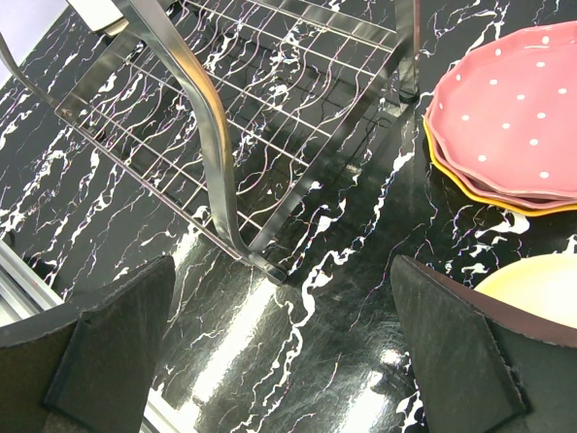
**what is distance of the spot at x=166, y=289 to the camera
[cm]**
It's roughly 14.0 cm from the lens.

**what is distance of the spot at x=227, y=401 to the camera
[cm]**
38.8 cm.

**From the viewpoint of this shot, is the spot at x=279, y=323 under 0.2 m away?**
no

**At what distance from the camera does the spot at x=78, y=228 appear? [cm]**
Estimated at 52.6 cm.

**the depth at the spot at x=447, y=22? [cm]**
46.4 cm or so.

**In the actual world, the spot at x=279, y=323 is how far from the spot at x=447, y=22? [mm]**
~411 mm

